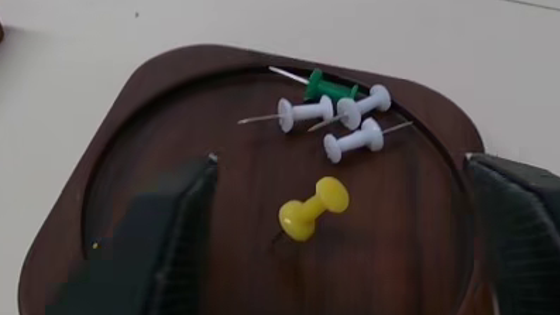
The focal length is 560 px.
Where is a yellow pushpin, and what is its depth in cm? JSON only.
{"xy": [298, 215], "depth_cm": 13.8}
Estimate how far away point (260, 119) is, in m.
0.170
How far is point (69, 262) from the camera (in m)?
0.129
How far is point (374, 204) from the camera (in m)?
0.154
